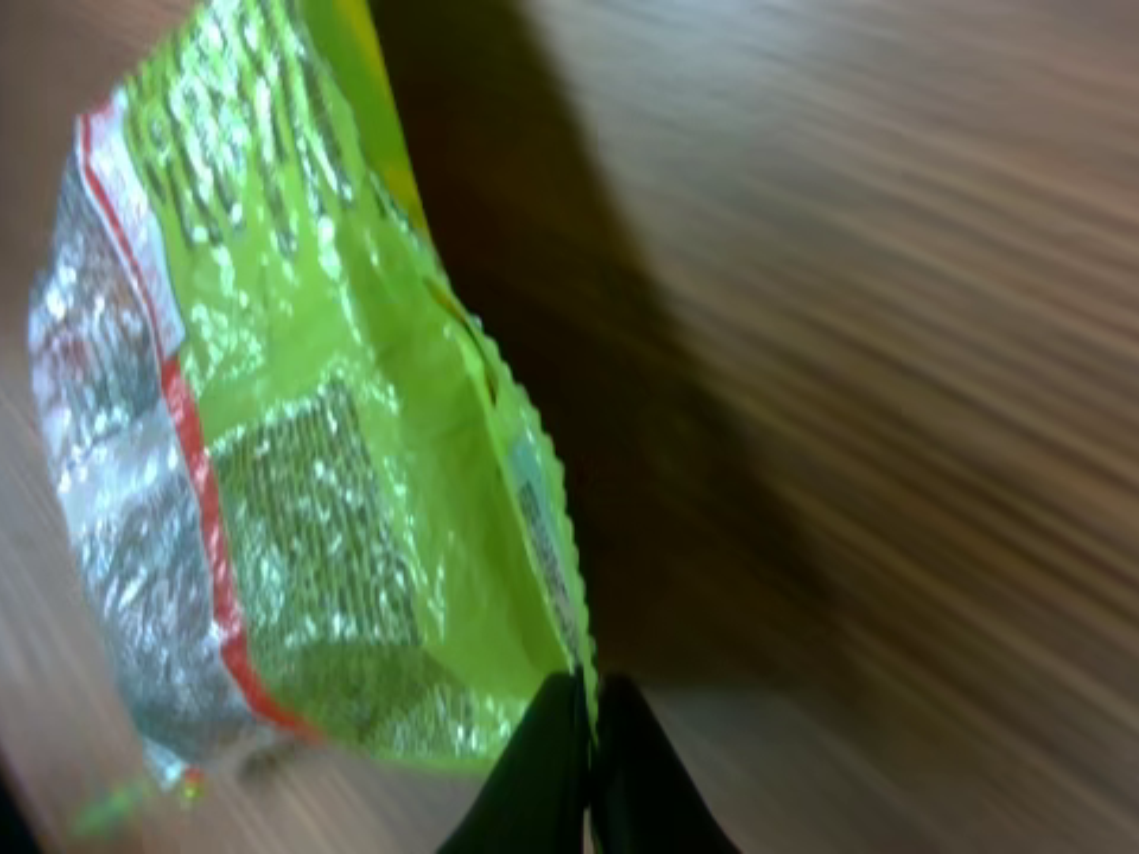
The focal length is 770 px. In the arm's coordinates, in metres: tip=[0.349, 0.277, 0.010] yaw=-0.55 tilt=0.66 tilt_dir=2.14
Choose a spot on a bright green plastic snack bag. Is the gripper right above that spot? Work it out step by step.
Bright green plastic snack bag: at (304, 470)
Spot straight below the gripper: (678, 643)
Gap right in the image ≈ -0.055 m
Gap up in the image ≈ 0.023 m
Image right, in the arm's axes = (cos(yaw), sin(yaw)) = (cos(-0.55), sin(-0.55)) = (0.853, -0.523)
Image up, in the arm's axes = (-sin(yaw), cos(yaw)) = (0.523, 0.853)
Move = gap right × image right + gap up × image up = -0.055 × (0.853, -0.523) + 0.023 × (0.523, 0.853) = (-0.035, 0.048) m
New position = tip + move = (0.349, 0.277) + (-0.035, 0.048) = (0.314, 0.325) m
Length of the move = √((-0.035)² + 0.048²) = 0.059 m
Lined up (within 0.02 m)? 0.059 ≥ 0.02, so no
